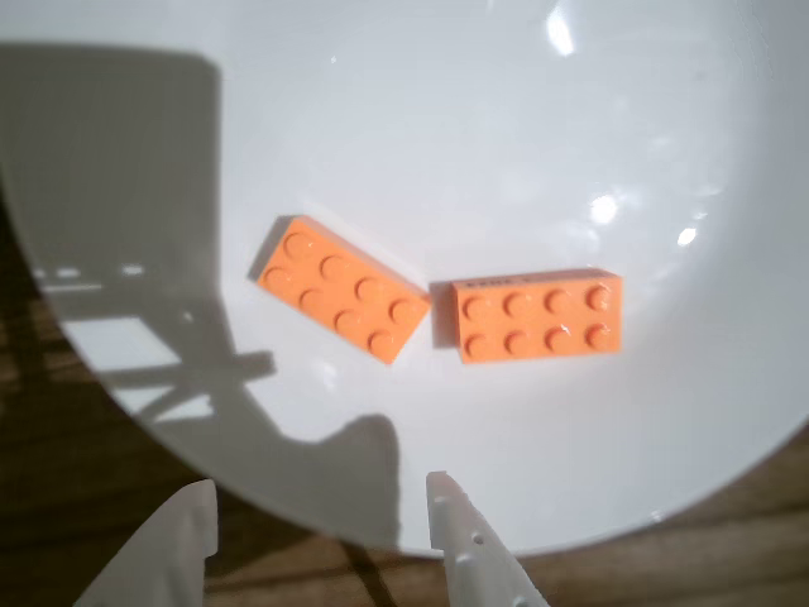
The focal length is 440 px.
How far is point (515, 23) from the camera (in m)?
0.106
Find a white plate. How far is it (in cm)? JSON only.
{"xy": [482, 138], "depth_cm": 11.0}
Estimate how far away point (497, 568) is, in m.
0.071
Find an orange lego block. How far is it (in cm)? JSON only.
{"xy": [316, 272], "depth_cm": 10.2}
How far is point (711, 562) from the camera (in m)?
0.131
